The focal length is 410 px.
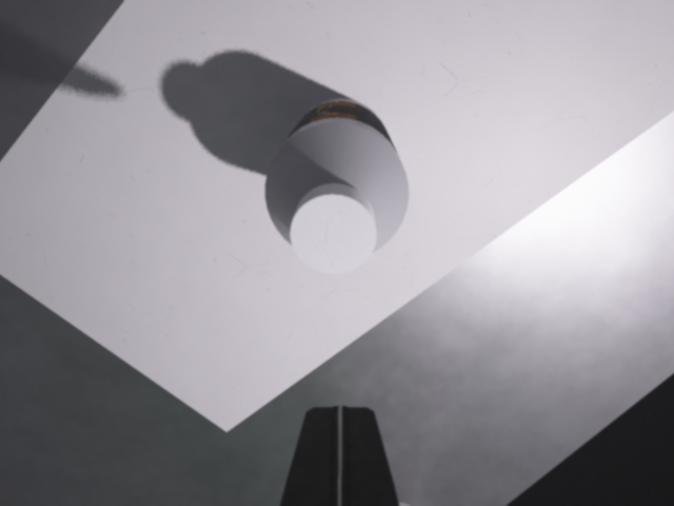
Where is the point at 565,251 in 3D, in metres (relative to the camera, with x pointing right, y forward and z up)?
(0.168, 0.298, 0.001)

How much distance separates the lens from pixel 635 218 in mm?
285

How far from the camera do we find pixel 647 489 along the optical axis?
1362mm

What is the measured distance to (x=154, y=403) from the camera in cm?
37.3

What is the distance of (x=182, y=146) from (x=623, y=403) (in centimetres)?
42.0

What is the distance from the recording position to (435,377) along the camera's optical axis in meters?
0.353

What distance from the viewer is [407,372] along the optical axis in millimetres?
351

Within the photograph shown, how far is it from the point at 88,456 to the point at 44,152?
294mm

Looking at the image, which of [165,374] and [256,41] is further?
[165,374]

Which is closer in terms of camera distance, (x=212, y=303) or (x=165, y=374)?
(x=212, y=303)

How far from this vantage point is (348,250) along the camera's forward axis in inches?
5.76

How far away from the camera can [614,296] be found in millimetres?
313

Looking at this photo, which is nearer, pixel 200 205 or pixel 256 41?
pixel 256 41

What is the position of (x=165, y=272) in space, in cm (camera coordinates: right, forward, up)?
(-12.7, 31.4, -1.4)

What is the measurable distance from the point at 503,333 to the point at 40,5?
0.377m

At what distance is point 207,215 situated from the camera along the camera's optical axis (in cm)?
29.3

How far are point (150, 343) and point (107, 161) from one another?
14.8 centimetres
